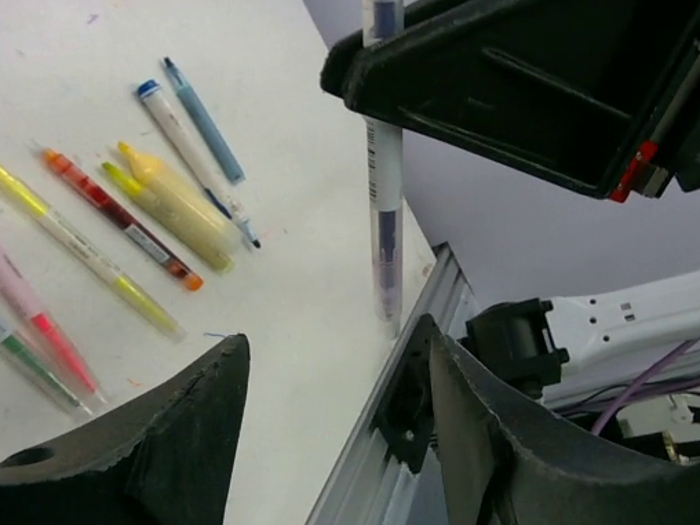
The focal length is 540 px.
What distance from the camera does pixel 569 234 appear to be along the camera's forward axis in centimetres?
74.4

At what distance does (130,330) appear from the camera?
0.981 feet

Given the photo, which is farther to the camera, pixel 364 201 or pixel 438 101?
pixel 364 201

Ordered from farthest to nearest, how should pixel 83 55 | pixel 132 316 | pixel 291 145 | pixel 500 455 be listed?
pixel 291 145 > pixel 83 55 > pixel 132 316 > pixel 500 455

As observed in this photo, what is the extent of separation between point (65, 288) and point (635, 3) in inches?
10.69

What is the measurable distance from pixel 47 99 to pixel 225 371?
0.259m

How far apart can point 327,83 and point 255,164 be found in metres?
0.327

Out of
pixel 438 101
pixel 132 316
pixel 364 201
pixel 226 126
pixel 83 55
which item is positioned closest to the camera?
pixel 438 101

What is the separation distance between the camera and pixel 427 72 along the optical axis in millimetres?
126

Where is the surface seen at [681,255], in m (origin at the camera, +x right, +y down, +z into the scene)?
(0.452, -0.009, 0.705)

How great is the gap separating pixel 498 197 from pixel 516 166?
0.637 m

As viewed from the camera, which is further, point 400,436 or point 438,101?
point 400,436

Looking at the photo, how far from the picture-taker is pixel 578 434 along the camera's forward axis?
0.268 ft

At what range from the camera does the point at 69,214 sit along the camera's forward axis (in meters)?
0.293

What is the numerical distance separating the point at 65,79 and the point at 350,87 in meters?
0.269

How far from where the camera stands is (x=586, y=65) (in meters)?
0.137

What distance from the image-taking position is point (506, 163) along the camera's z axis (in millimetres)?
144

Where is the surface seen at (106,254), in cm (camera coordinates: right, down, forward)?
(-13.5, -0.5, 30.4)

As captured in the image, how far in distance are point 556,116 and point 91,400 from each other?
244 millimetres

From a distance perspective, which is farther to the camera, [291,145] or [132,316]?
[291,145]

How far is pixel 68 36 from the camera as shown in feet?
1.100

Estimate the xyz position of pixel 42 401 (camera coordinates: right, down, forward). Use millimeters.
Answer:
(-138, 63, 247)

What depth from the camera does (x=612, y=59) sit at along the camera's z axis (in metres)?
0.138
